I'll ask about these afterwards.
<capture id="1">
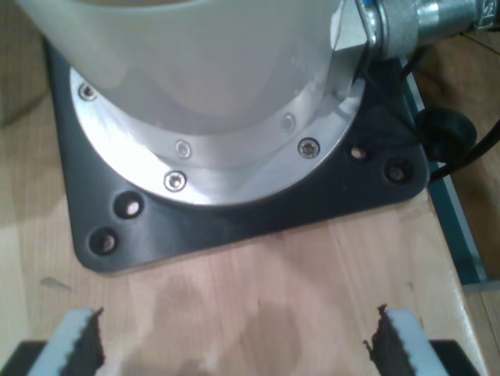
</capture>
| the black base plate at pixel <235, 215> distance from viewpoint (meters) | 0.194 |
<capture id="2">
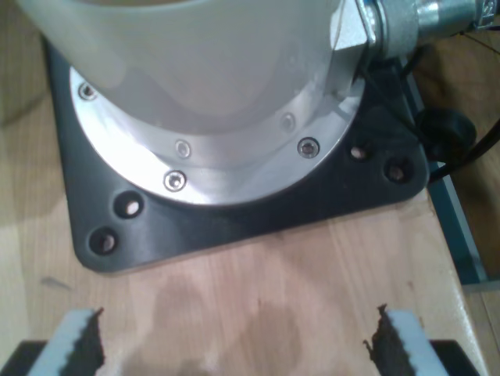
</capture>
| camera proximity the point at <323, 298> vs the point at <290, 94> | point at <290, 94> |
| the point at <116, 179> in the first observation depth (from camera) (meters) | 0.200 |
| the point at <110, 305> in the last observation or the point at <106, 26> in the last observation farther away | point at <110, 305> in the last observation |
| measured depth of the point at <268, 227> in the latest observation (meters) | 0.192 |
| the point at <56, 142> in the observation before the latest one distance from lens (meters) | 0.211 |
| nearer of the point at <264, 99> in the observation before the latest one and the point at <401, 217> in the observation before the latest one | point at <264, 99> in the observation before the latest one |
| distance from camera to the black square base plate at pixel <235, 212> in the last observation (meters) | 0.194 |
